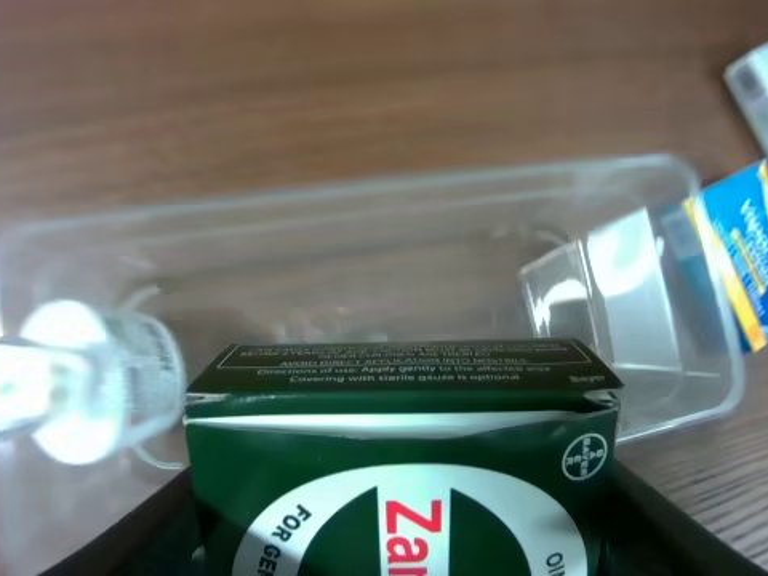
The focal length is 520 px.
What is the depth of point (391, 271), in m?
0.318
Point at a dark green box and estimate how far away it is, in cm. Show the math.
Position in the image: (405, 464)
Opposite edges: (189, 465), (612, 455)
Span in pixels = √((612 - 189)² + (465 - 455)²) = 423 px
Physical span ≈ 6.0 cm
Distance = focal length · physical span / span in pixels = 520 · 6.0 / 423 = 7.4 cm
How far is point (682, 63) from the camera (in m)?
0.388
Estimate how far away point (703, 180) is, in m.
0.378
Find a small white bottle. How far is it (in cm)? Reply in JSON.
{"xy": [53, 384], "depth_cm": 17.5}
